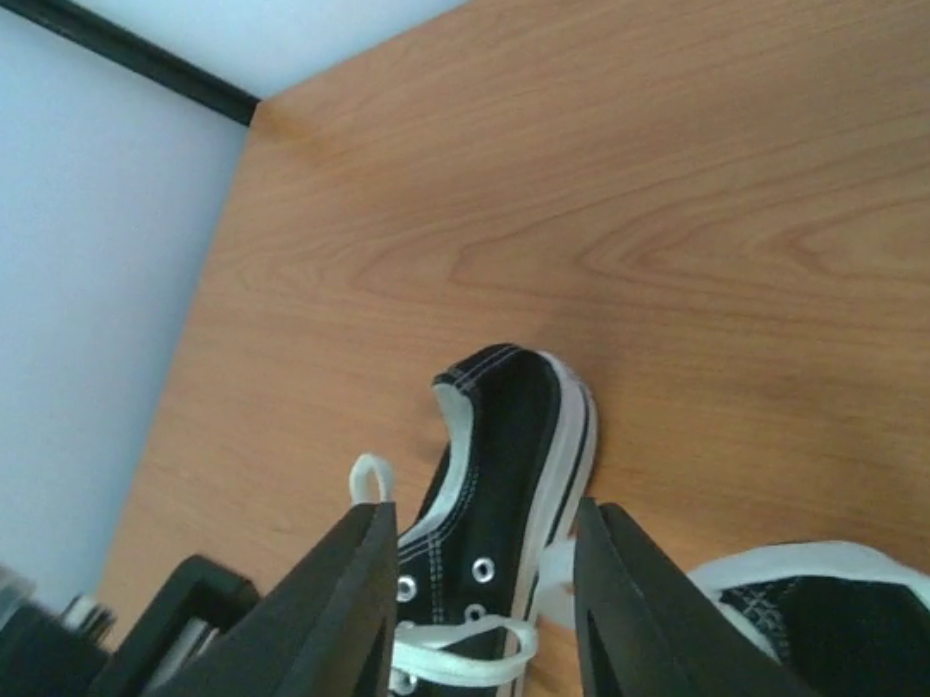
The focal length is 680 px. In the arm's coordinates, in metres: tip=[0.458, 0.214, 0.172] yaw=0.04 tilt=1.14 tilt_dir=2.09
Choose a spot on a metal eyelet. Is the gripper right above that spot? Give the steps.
Metal eyelet: at (483, 567)
Spot straight below the gripper: (776, 583)
Error right in the picture ≈ -0.126 m
Error up in the picture ≈ 0.015 m
Picture right, in the arm's axes = (cos(yaw), sin(yaw)) = (cos(0.04), sin(0.04)) = (0.999, 0.040)
Picture up, in the arm's axes = (-sin(yaw), cos(yaw)) = (-0.040, 0.999)
Move = error right × picture right + error up × picture up = -0.126 × (0.999, 0.040) + 0.015 × (-0.040, 0.999) = (-0.126, 0.010) m
Goal = tip + move = (0.458, 0.214) + (-0.126, 0.010) = (0.332, 0.224) m
Distance to move = √((-0.126)² + 0.010²) = 0.126 m
Lined up (within 0.02 m)? 0.126 ≥ 0.02, so no
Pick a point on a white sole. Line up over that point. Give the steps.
White sole: at (570, 458)
Spot straight below the gripper: (776, 583)
Error right in the picture ≈ -0.092 m
Error up in the picture ≈ 0.054 m
Picture right, in the arm's axes = (cos(yaw), sin(yaw)) = (cos(0.04), sin(0.04)) = (0.999, 0.040)
Picture up, in the arm's axes = (-sin(yaw), cos(yaw)) = (-0.040, 0.999)
Move = error right × picture right + error up × picture up = -0.092 × (0.999, 0.040) + 0.054 × (-0.040, 0.999) = (-0.094, 0.050) m
Goal = tip + move = (0.458, 0.214) + (-0.094, 0.050) = (0.364, 0.264) m
Distance to move = √((-0.094)² + 0.050²) = 0.106 m
Lined up to begin with (within 0.02 m)? 0.106 ≥ 0.02, so no
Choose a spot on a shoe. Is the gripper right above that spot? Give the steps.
Shoe: at (505, 493)
Spot straight below the gripper: (776, 583)
Error right in the picture ≈ -0.113 m
Error up in the picture ≈ 0.042 m
Picture right, in the arm's axes = (cos(yaw), sin(yaw)) = (cos(0.04), sin(0.04)) = (0.999, 0.040)
Picture up, in the arm's axes = (-sin(yaw), cos(yaw)) = (-0.040, 0.999)
Move = error right × picture right + error up × picture up = -0.113 × (0.999, 0.040) + 0.042 × (-0.040, 0.999) = (-0.115, 0.037) m
Goal = tip + move = (0.458, 0.214) + (-0.115, 0.037) = (0.343, 0.251) m
Distance to move = √((-0.115)² + 0.037²) = 0.121 m
Lined up (within 0.02 m)? 0.121 ≥ 0.02, so no
